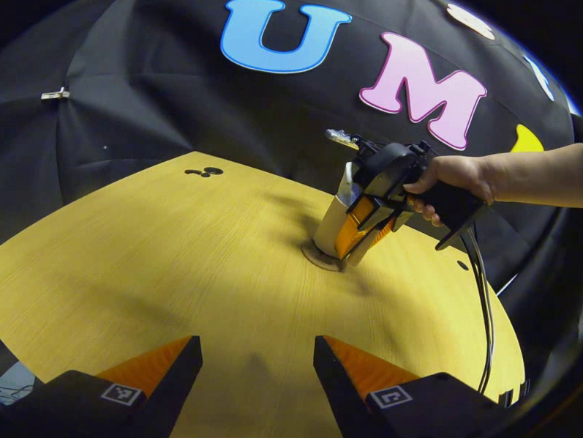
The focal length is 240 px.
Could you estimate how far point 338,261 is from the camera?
0.406 meters

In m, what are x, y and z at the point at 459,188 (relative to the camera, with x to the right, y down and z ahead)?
(0.202, -0.046, 0.227)

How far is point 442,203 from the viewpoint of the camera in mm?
247

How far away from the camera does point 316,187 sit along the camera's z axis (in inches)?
27.88

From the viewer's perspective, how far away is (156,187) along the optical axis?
434 mm

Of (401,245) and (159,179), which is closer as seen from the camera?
(159,179)

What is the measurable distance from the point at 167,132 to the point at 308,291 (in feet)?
2.014

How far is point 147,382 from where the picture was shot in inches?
2.57

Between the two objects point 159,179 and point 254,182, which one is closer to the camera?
point 159,179

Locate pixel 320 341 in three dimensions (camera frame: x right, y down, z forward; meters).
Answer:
(0.022, 0.092, 0.137)

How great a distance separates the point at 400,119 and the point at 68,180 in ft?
3.095

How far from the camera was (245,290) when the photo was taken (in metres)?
0.280

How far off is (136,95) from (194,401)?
2.490ft

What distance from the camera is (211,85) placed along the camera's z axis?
0.508 metres

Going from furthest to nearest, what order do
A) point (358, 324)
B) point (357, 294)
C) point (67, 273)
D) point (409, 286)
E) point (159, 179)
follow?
point (159, 179) → point (409, 286) → point (357, 294) → point (358, 324) → point (67, 273)

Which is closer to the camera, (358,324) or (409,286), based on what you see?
(358,324)

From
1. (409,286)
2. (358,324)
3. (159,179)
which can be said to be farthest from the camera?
(159,179)

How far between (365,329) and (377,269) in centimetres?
17.2

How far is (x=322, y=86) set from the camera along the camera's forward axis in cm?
50.7

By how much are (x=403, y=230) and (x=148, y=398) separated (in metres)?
0.737

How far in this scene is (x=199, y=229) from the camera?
1.184 feet

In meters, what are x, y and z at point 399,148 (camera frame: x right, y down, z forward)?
(0.131, -0.098, 0.251)

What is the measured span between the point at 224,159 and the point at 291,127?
0.807ft
